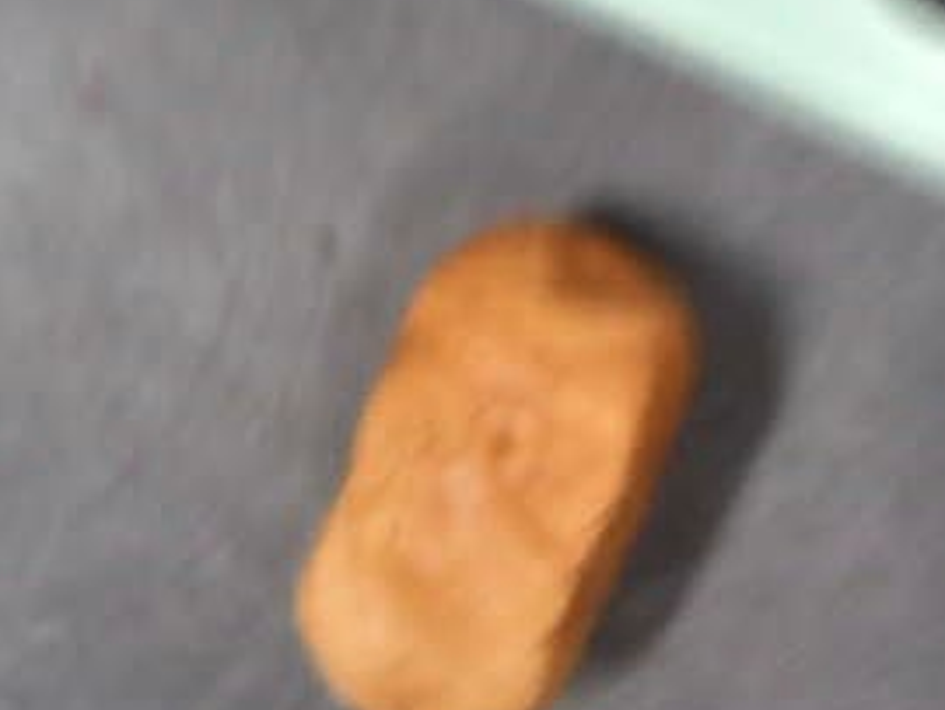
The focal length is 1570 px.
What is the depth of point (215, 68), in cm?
33.9
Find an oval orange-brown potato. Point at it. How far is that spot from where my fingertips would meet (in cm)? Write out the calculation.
Where the fingertips would meet: pixel (482, 625), depth ≈ 12.3 cm
Oval orange-brown potato: pixel (502, 480), depth ≈ 25.6 cm
Ahead = object depth − fingertip depth = 25.6 − 12.3 = 13.3 cm
Right of the fingertips ≈ 0.4 cm
Down from the fingertips ≈ 0.9 cm
Distance = √(ahead² + right² + down²) = √(13.3² + 0.4² + 0.9²) = 13.3 cm
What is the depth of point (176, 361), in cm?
32.9
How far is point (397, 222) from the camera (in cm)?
32.1
